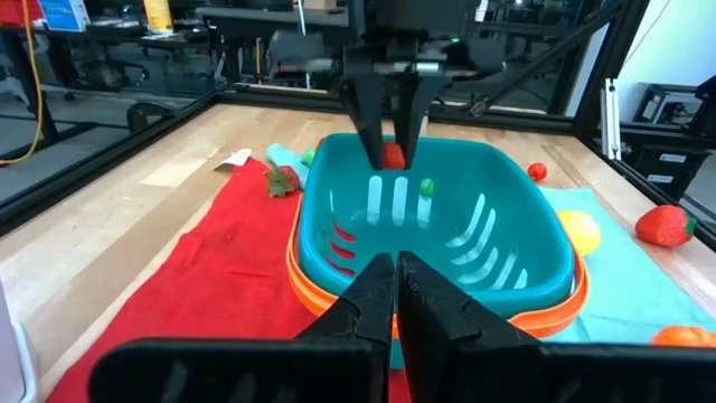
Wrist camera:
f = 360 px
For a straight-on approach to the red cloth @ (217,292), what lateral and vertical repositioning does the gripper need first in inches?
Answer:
left by 4.8 inches and down by 4.0 inches
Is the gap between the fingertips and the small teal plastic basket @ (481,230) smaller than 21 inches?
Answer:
yes
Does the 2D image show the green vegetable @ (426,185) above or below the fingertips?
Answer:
above
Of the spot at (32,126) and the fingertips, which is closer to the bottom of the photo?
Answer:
the fingertips
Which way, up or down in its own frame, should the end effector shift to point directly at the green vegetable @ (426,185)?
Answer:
down
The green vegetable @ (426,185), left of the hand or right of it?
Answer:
right
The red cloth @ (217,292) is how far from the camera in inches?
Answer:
10.9 inches
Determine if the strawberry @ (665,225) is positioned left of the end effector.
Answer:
no
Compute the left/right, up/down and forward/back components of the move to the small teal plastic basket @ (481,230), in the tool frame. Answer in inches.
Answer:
right by 3.9 inches, down by 3.1 inches and forward by 8.2 inches
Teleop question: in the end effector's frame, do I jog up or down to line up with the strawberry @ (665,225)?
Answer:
down
